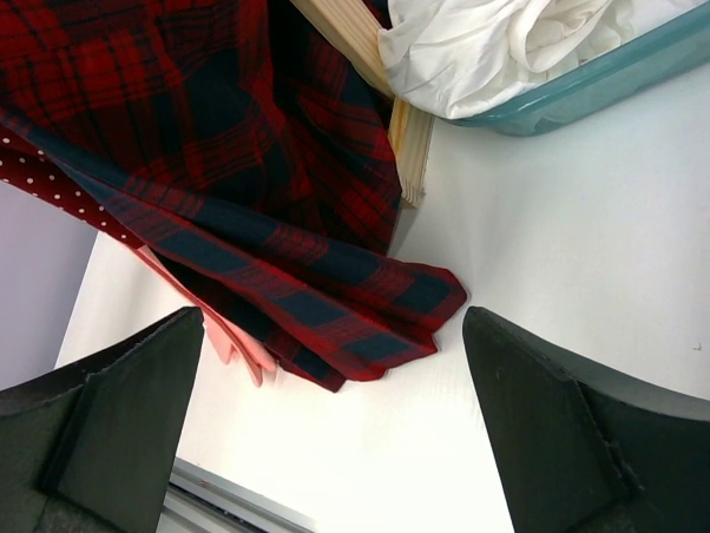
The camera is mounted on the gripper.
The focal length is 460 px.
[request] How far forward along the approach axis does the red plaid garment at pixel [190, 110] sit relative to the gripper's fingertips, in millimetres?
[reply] 153
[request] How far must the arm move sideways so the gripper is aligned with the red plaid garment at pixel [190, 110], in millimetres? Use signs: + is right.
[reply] -82
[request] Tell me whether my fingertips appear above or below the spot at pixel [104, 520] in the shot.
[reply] above
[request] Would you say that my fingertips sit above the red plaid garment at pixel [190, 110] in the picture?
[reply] no
